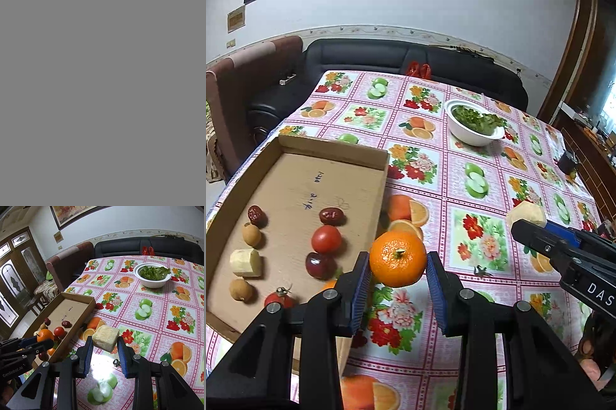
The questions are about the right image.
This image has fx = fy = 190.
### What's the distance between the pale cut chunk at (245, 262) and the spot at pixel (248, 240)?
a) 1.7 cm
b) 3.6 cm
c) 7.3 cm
b)

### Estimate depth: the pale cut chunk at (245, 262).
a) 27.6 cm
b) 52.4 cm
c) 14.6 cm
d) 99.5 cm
c)

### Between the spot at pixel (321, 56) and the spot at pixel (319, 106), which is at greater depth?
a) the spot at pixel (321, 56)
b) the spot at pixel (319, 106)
a)

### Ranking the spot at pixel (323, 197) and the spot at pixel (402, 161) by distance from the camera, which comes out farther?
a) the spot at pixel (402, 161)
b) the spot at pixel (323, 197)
a)

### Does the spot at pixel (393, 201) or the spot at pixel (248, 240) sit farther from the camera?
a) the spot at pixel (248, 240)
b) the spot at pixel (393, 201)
b)

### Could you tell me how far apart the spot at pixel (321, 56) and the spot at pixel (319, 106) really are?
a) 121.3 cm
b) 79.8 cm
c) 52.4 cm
a)

